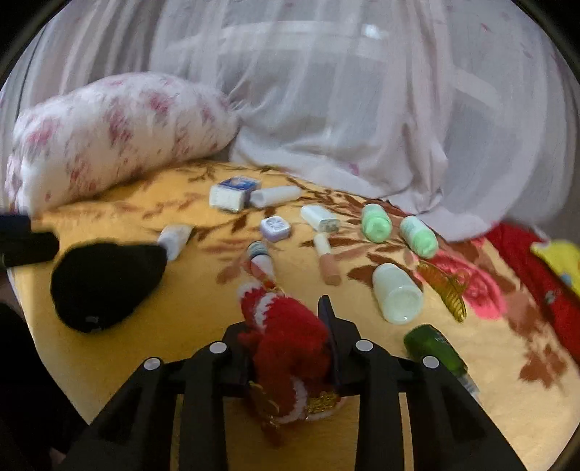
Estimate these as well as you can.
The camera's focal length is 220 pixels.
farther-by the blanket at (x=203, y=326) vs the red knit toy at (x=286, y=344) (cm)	4
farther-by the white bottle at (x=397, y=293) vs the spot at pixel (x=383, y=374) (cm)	12
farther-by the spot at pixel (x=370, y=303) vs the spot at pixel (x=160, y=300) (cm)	8
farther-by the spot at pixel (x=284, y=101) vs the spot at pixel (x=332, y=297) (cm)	32
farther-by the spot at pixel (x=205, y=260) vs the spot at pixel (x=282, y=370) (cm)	14
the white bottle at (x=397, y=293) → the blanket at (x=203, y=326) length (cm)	16
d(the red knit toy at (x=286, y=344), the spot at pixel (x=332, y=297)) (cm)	14
